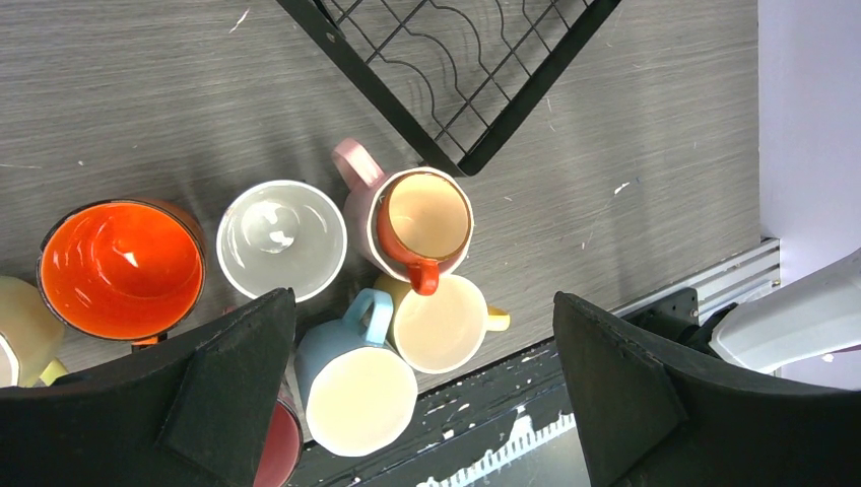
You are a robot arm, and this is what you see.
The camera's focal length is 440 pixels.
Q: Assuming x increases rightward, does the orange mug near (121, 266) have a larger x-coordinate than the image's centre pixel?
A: No.
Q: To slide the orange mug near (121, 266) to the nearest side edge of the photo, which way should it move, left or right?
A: Left.
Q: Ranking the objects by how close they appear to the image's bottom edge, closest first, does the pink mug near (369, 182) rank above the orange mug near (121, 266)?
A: No.
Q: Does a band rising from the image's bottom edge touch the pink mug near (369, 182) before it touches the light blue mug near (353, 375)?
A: No.
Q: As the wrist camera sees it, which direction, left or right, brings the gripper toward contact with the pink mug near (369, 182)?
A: Left.
